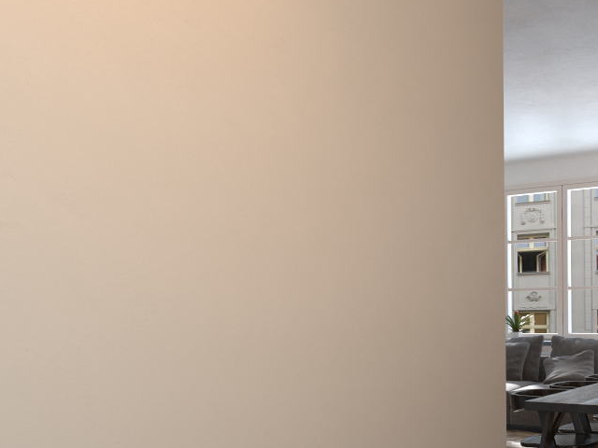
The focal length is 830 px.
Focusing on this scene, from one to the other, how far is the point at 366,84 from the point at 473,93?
61 cm

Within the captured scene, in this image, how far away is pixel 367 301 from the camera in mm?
2076

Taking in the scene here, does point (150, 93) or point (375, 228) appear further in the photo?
point (375, 228)

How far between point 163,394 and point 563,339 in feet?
23.6

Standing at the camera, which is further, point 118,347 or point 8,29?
point 118,347

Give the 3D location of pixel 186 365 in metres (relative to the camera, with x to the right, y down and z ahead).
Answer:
(-0.22, 0.27, 1.57)

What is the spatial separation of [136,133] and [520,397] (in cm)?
360

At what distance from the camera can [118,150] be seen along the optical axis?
1.49m

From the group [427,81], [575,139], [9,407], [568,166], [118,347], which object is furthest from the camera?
[568,166]

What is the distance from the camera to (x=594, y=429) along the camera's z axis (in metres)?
4.93

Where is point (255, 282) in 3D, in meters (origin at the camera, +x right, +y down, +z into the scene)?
(-0.09, 0.12, 1.75)

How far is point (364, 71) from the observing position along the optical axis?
84.1 inches

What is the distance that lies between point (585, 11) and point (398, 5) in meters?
2.75

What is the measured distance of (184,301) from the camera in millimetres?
1582

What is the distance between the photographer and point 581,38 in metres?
5.09

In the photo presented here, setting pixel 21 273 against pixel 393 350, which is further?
pixel 393 350

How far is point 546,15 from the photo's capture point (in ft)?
15.4

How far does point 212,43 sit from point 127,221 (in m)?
0.43

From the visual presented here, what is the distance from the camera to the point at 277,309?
1795mm

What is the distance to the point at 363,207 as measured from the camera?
2.09 metres

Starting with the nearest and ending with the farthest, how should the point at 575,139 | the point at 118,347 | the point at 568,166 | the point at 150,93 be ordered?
1. the point at 118,347
2. the point at 150,93
3. the point at 575,139
4. the point at 568,166

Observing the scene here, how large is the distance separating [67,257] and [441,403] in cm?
132

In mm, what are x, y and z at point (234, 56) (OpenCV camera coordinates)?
(-130, -337, 1752)
